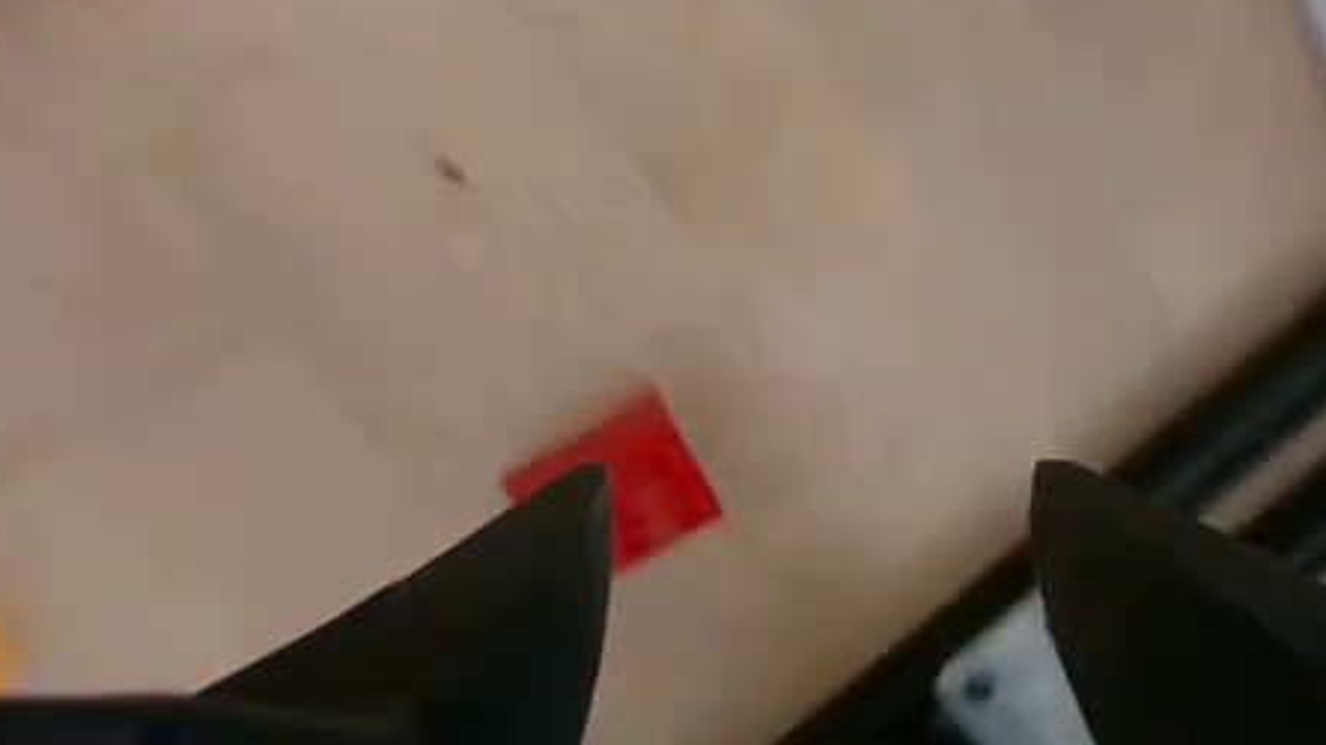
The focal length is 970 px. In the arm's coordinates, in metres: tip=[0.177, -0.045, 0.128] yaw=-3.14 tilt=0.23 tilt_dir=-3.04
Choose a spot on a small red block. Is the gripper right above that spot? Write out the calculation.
Small red block: pixel (657, 484)
Where the gripper would land: (632, 227)
Error right in the picture ≈ 0.004 m
Error up in the picture ≈ -0.067 m
Picture right, in the arm's axes = (cos(yaw), sin(yaw)) = (cos(-3.14), sin(-3.14)) = (-1.000, -0.002)
Picture up, in the arm's axes = (-sin(yaw), cos(yaw)) = (0.002, -1.000)
Move = error right × picture right + error up × picture up = 0.004 × (-1.000, -0.002) + (-0.067) × (0.002, -1.000) = (-0.004, 0.067) m
Target = tip + move = (0.177, -0.045) + (-0.004, 0.067) = (0.173, 0.022) m
Distance to move = √((-0.004)² + 0.067²) = 0.067 m
Lined up (within 0.02 m)? 0.067 ≥ 0.02, so no
